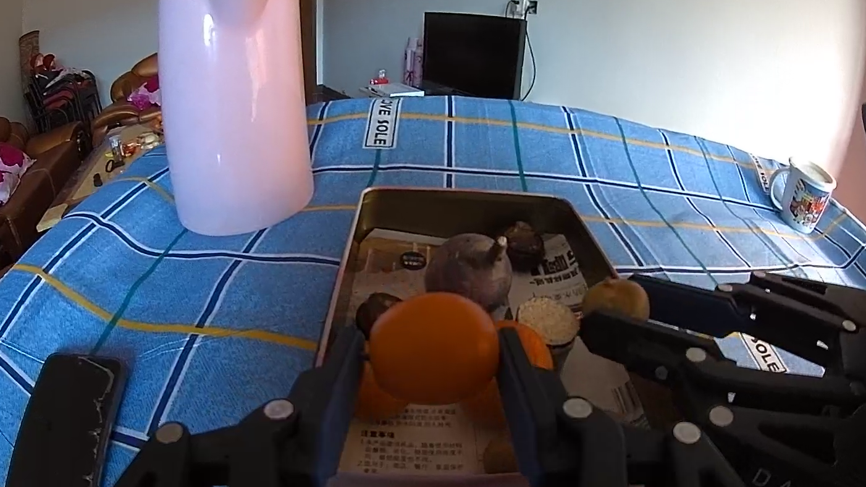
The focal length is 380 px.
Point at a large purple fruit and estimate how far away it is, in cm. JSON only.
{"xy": [468, 271], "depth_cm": 19.7}
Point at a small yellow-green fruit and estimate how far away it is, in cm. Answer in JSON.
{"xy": [616, 298], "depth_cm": 12.9}
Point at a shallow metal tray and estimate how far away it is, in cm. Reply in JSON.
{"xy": [377, 206], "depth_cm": 26.9}
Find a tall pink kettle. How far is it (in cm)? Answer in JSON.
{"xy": [232, 97], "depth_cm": 23.7}
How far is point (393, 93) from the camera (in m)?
2.13
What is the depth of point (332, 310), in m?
0.16
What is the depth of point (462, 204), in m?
0.27
